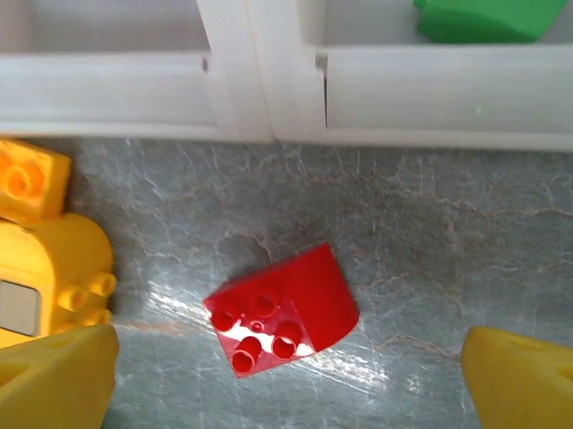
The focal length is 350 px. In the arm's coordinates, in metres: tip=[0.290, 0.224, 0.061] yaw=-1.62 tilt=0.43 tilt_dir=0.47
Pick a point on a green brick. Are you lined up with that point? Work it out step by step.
Green brick: at (483, 18)
Where the gripper would land: (307, 309)
Gap right in the picture ~ 0.050 m
Gap up in the picture ~ 0.089 m
Picture right, in the arm's axes = (cos(yaw), sin(yaw)) = (cos(-1.62), sin(-1.62)) = (-0.049, -0.999)
Picture up, in the arm's axes = (-sin(yaw), cos(yaw)) = (0.999, -0.049)
Move = gap right * picture right + gap up * picture up = 0.050 * (-0.049, -0.999) + 0.089 * (0.999, -0.049) = (0.086, -0.054) m
New position = tip + move = (0.290, 0.224) + (0.086, -0.054) = (0.376, 0.170) m
Distance to move = sqrt(0.086**2 + (-0.054)**2) = 0.102 m
Lined up (within 0.02 m)? 0.102 >= 0.02, so no
